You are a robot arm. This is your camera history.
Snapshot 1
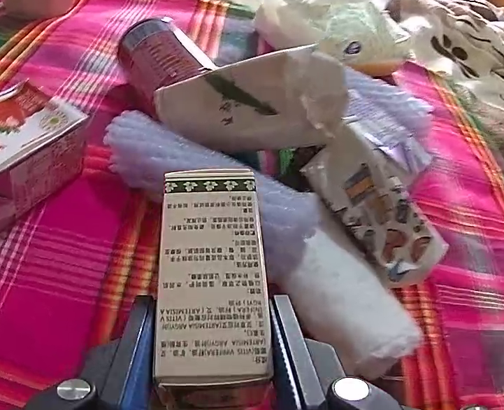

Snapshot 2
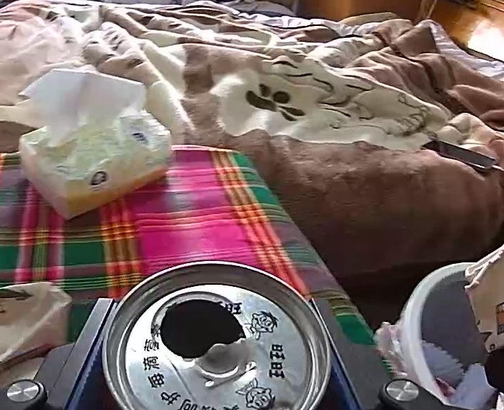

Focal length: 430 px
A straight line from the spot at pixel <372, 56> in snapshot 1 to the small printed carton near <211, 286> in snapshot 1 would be 32.0 cm long.
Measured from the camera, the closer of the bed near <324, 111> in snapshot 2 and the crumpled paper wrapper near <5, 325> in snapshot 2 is the crumpled paper wrapper.
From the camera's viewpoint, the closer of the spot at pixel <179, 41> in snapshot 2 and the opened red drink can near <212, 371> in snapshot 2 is the opened red drink can near <212, 371> in snapshot 2.
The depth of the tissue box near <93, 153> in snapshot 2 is 37.8 cm.
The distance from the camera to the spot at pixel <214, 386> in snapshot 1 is 9.3 cm.
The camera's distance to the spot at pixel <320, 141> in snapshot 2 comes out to 77.7 cm.
